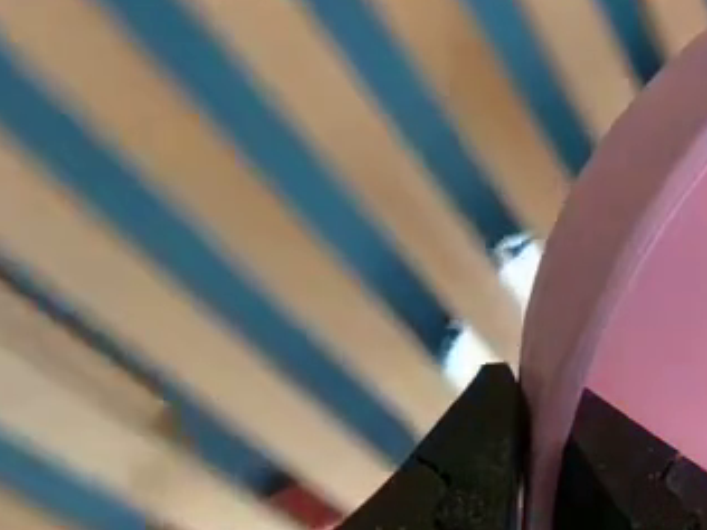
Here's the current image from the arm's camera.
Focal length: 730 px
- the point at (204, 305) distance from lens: 6in
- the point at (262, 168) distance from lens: 6in
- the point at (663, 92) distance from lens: 4in
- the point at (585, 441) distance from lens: 3in
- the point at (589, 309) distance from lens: 3in
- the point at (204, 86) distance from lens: 5in
